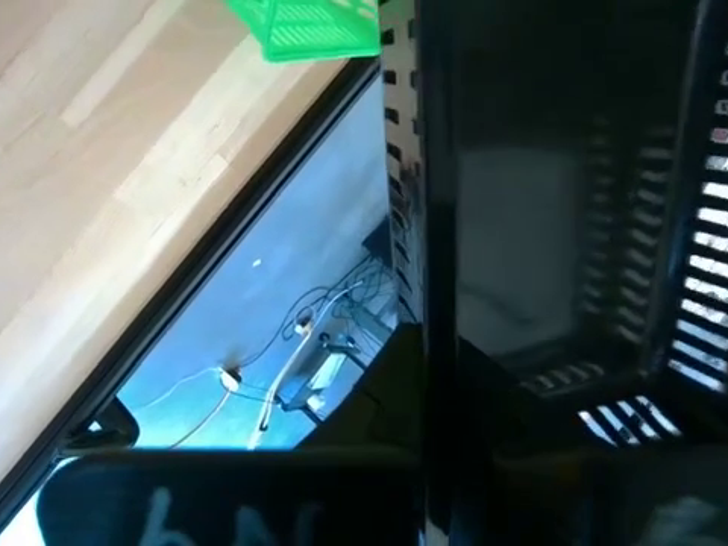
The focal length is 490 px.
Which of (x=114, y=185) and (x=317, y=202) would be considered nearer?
(x=114, y=185)

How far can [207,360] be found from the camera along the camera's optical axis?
7.647ft

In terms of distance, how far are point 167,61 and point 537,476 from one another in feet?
0.96

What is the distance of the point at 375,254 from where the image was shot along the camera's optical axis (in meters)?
2.92

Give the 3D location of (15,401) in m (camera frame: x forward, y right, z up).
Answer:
(0.334, -0.243, -0.090)

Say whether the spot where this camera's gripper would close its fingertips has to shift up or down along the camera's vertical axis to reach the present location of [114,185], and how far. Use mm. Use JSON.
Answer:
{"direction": "up", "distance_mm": 71}

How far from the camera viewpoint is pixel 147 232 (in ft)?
1.11

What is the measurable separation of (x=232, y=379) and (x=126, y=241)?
8.153ft

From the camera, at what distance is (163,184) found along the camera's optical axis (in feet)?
1.05

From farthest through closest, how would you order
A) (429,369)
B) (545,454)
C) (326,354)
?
(326,354), (429,369), (545,454)

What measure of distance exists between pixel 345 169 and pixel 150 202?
6.320ft

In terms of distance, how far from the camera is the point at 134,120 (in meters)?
0.28

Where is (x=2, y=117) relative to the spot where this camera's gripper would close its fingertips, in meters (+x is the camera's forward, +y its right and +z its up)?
(0.111, -0.178, 0.090)

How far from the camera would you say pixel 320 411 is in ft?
12.39

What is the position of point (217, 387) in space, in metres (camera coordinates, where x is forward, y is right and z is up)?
(2.604, -0.788, -0.616)

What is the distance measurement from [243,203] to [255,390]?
280.7 cm

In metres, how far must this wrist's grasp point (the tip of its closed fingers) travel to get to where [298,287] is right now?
2.50

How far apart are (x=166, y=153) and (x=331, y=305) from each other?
2.81m

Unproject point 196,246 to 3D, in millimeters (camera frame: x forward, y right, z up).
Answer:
(388, -135, 21)

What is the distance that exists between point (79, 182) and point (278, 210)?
1.74 m

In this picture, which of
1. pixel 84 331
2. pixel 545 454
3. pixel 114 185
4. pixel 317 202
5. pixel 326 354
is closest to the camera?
pixel 545 454

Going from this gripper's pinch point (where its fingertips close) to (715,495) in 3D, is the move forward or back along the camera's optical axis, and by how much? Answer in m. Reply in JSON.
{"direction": "back", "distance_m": 0.076}

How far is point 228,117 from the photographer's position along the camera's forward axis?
33.2cm

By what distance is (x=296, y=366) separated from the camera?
3.26m

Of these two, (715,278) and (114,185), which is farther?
(114,185)

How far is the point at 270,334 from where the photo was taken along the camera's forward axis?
2.70 meters
